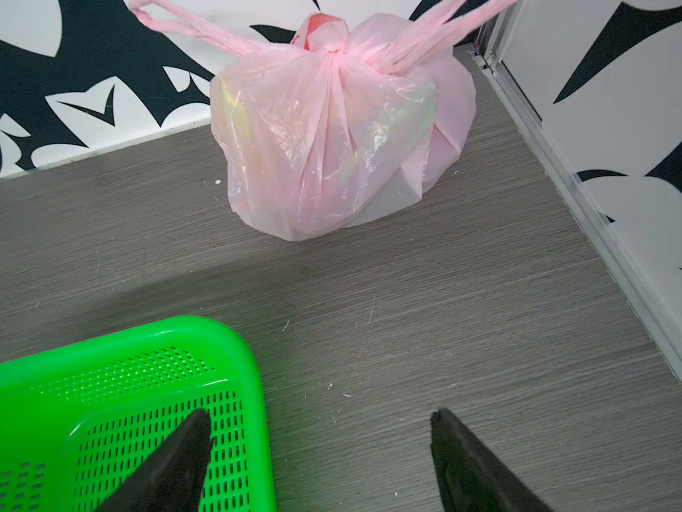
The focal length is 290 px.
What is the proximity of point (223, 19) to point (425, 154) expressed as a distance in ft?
1.02

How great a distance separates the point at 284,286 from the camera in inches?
12.59

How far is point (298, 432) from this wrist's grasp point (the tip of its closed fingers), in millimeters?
202

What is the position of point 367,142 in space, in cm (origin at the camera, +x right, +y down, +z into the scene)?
(2.1, -8.9, 24.3)

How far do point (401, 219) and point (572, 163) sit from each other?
9.95 inches

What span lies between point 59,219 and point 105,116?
0.16m

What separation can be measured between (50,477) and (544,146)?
0.67 m

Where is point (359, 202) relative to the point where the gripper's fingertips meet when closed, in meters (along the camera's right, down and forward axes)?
(0.023, -0.096, 0.167)

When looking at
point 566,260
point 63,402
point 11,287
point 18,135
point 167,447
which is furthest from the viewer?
point 18,135

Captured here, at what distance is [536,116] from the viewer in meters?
0.44

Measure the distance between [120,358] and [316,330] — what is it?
170 mm

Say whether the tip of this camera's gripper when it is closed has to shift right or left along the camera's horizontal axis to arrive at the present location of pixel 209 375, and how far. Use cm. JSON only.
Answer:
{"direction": "left", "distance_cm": 12.2}

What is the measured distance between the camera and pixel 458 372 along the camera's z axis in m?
0.28

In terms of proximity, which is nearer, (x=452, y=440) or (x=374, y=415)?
(x=452, y=440)

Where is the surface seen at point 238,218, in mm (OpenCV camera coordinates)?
(-133, -44, 358)

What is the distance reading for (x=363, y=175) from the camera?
9.93 inches

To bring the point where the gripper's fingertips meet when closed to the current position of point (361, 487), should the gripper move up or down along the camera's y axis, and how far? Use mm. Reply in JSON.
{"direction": "down", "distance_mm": 135}

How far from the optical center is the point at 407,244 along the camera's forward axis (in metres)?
0.33

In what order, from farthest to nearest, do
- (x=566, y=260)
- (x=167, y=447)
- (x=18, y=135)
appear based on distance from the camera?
(x=18, y=135) → (x=566, y=260) → (x=167, y=447)

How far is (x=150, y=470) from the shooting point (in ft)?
0.21

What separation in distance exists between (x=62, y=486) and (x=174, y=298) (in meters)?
0.19

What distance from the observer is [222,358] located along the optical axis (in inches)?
8.02

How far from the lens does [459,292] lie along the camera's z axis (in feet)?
1.00

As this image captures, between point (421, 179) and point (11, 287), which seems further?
point (11, 287)

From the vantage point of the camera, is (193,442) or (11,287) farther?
(11,287)

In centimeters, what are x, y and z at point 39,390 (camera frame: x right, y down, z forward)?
(-25.0, 10.4, 21.9)

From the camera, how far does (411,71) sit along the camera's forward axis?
23.0 centimetres
